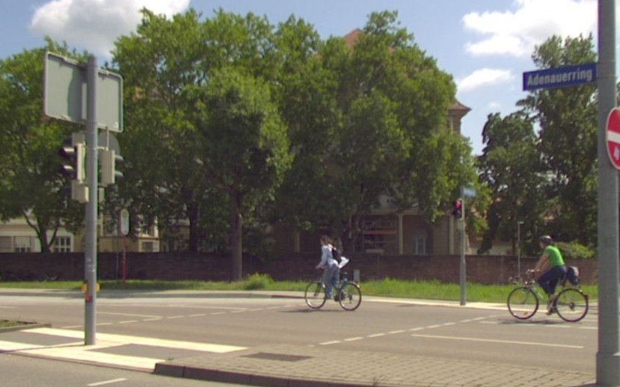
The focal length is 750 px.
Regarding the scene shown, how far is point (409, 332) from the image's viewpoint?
14.1 metres

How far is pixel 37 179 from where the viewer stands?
1948 inches

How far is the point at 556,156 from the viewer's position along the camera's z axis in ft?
237

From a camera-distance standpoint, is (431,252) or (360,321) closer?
(360,321)

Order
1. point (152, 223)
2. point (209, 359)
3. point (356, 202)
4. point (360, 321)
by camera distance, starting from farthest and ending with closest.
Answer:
point (152, 223) → point (356, 202) → point (360, 321) → point (209, 359)

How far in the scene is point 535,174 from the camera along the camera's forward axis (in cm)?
7100

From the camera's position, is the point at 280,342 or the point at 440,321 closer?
the point at 280,342

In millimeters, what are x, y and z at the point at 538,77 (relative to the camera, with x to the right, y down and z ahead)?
(2382, -1166, 7955)

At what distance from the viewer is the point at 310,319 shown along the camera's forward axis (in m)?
17.1

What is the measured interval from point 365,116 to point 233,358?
4094 cm

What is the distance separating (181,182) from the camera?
52.3 metres

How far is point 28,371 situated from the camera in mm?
9387

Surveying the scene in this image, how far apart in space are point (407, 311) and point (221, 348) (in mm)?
9100

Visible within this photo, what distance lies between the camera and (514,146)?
7461 centimetres

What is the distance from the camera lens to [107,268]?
5360cm

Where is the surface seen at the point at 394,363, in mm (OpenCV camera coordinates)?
(1030, 2024, 9011)

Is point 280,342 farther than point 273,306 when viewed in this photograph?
No

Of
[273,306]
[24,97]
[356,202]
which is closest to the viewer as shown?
[273,306]

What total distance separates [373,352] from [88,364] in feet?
13.4

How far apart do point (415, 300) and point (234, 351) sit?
592 inches

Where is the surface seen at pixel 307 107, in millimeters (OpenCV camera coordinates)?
(-218, -5679, 51475)

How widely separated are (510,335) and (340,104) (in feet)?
150

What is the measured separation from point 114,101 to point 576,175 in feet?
206
